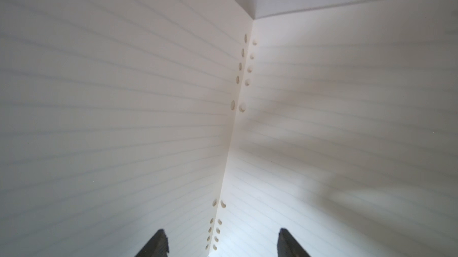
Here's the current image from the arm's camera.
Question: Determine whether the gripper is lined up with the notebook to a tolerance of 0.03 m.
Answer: no

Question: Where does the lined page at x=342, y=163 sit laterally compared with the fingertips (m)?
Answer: Roughly 0.072 m right.

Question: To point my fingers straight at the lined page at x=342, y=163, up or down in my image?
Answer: Go up to aim at the lined page at x=342, y=163.

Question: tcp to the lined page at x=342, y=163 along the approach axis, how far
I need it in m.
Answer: The lined page at x=342, y=163: 0.021 m.

